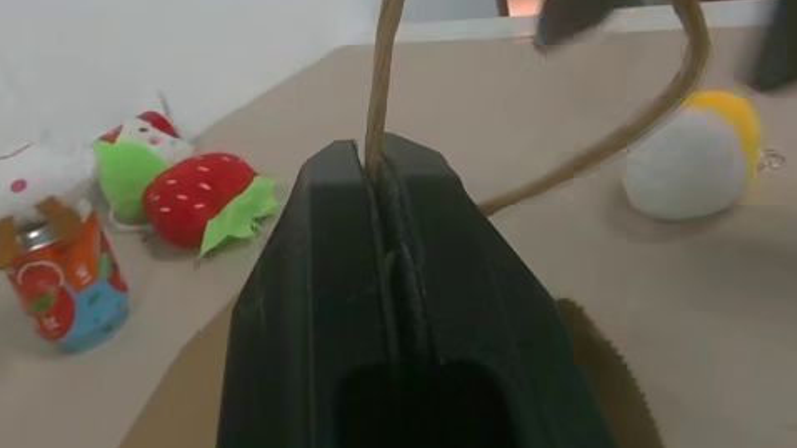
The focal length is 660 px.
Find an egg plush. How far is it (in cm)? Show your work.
Location: (691, 170)
Edges: (641, 211), (754, 114)
Size in the image = sqrt((754 - 641)^2 + (211 - 114)^2) = 149 px
Actual size ≈ 8.4 cm
Depth = focal length * actual size / size in the image = 660 * 8.4 / 149 = 37.2 cm
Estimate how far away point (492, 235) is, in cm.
7.1
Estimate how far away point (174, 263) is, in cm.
47.0
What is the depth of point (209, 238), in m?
0.45
